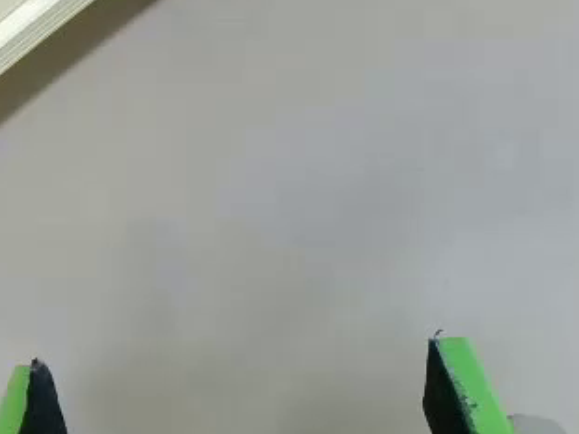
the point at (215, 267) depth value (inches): 9.7
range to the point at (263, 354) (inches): 9.6
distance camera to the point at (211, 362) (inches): 9.6
